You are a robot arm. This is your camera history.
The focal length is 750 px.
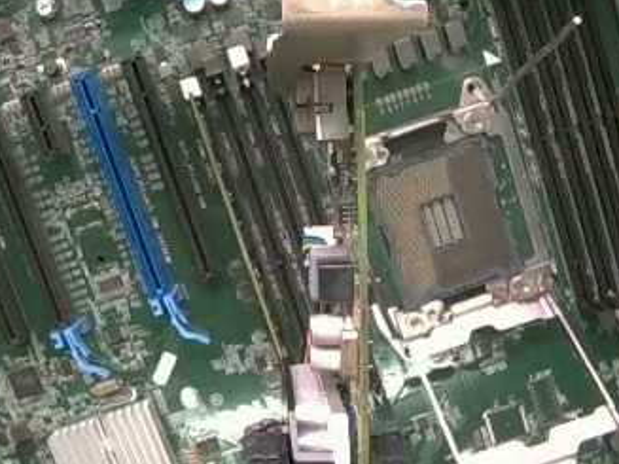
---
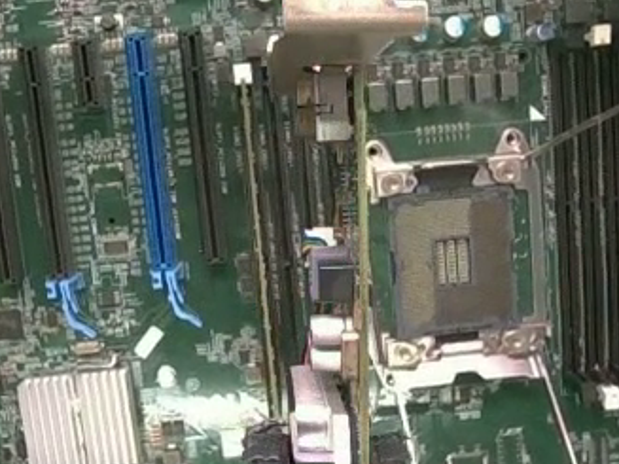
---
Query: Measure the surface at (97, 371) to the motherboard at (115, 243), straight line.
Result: Roughly 5.2 centimeters.
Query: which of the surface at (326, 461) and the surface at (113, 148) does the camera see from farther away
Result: The surface at (113, 148).
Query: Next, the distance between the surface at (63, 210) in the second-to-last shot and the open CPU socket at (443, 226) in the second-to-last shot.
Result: Roughly 15.3 centimeters.
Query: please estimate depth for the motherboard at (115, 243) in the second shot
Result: Roughly 29.5 centimeters.
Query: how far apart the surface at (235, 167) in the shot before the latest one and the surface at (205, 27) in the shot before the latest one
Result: Roughly 5.6 centimeters.
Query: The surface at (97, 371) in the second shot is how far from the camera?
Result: Roughly 29.5 centimeters.
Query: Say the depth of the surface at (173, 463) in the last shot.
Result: Roughly 30.9 centimeters.
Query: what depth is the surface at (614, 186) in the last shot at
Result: Roughly 30.8 centimeters.
